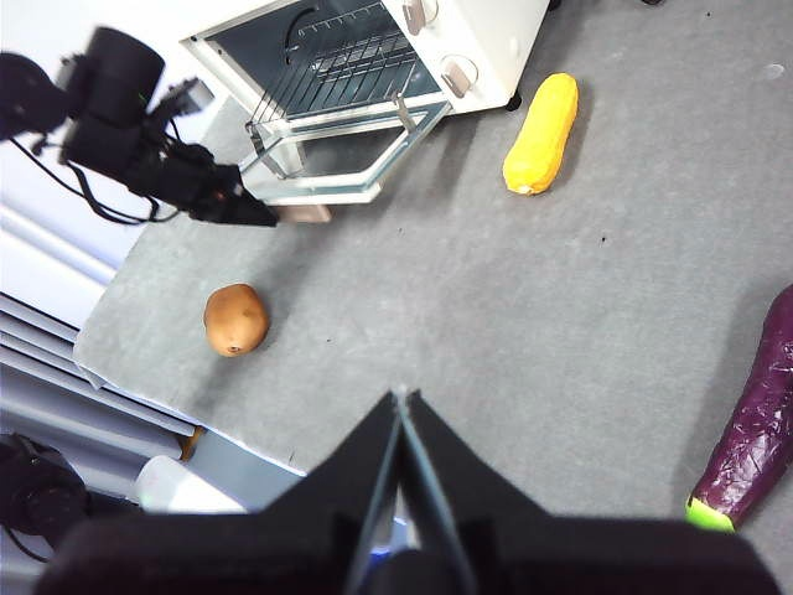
Give the pixel coordinates of the cream-white oven.
(x=485, y=37)
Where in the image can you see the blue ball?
no blue ball visible
Report the horizontal and vertical correction that brings the gripper in line with the yellow bumpy vegetable at (x=543, y=133).
right: 4.7 inches; up: 1.1 inches
